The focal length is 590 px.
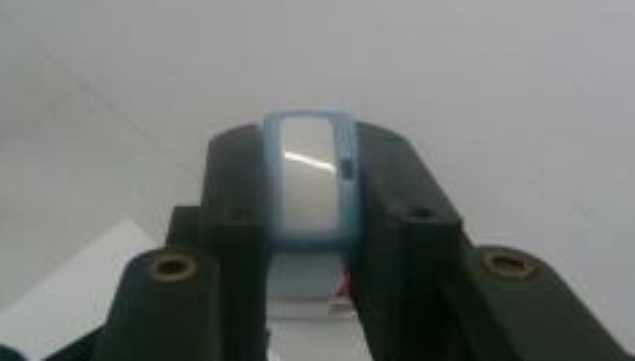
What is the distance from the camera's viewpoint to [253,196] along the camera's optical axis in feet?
0.264

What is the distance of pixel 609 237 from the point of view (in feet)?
0.733

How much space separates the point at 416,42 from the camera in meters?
0.309

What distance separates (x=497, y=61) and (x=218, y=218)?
0.819 ft

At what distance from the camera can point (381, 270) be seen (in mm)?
81

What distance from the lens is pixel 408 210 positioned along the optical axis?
0.258 feet

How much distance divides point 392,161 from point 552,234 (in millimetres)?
153

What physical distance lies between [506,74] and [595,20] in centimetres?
6.7

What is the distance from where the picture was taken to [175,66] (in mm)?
306

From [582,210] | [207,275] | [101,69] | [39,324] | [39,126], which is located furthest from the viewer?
[101,69]

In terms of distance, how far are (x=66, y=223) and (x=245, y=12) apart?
16.6 cm

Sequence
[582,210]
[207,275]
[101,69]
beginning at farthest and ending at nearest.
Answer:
[101,69] > [582,210] > [207,275]

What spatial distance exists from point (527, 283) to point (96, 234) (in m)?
0.197

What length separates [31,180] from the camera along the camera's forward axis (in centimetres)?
25.4

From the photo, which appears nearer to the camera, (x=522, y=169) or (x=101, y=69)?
(x=522, y=169)

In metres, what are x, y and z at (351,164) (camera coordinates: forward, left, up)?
(0.093, -0.005, 0.003)

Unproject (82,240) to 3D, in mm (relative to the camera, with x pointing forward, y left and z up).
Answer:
(231, 95, -24)

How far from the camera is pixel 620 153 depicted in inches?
9.87

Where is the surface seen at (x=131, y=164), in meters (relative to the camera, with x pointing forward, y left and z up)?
(0.259, 0.084, 0.007)

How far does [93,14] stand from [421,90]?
0.674 feet

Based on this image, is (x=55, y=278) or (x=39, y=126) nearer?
(x=55, y=278)

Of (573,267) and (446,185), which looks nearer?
(573,267)

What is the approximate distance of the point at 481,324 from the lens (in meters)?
0.068
